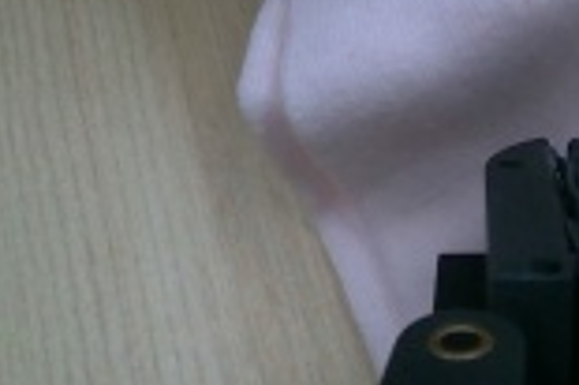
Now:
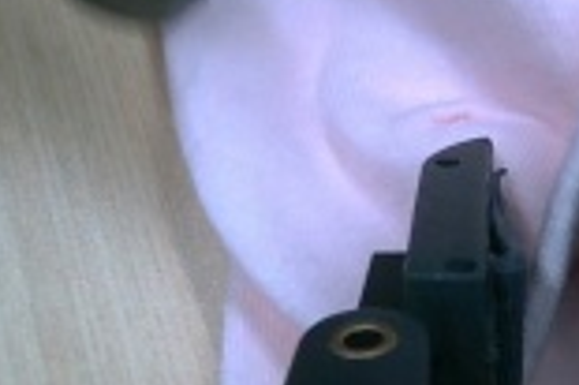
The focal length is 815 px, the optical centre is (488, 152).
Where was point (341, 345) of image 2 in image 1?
on the gripper
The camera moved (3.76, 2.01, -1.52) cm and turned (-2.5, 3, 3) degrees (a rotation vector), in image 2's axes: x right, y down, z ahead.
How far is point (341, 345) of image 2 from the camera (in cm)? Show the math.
Same point in image 1: it moves with the camera, so can't triangulate
Depth ~ 6.4 cm
